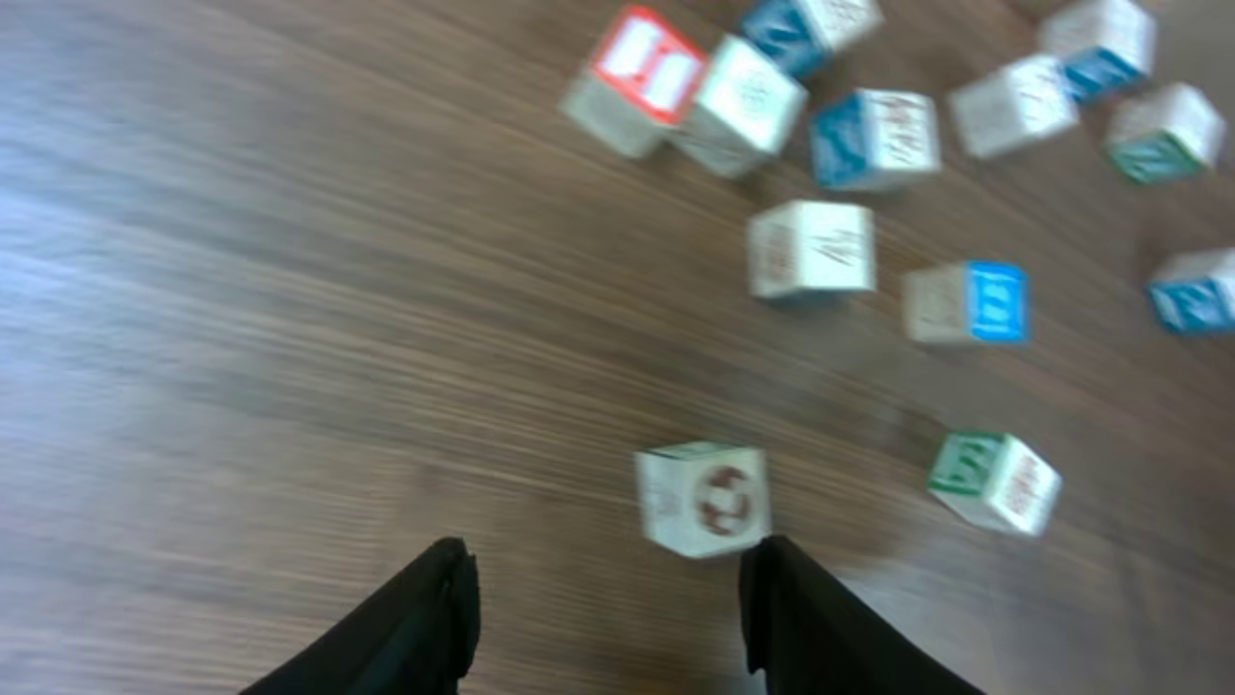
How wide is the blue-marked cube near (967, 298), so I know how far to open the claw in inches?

Approx. 1.2 inches.

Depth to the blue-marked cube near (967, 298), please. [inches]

Approx. 9.5 inches.

